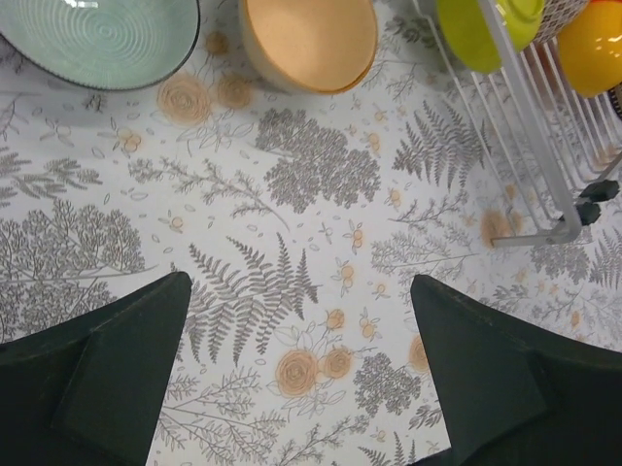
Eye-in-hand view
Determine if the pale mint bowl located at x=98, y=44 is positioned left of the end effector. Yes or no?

yes

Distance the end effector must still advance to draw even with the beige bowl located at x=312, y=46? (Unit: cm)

roughly 25 cm

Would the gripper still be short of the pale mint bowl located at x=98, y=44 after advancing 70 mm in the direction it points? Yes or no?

yes

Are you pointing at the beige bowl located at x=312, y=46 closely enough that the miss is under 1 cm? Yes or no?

no

